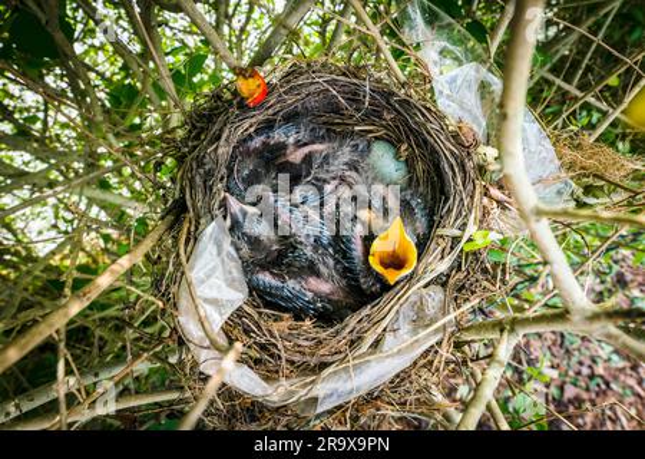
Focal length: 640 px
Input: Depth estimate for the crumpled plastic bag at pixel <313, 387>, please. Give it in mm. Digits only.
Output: 279
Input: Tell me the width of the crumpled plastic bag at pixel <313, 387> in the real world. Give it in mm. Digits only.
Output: 86
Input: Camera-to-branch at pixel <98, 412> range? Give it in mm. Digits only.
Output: 279
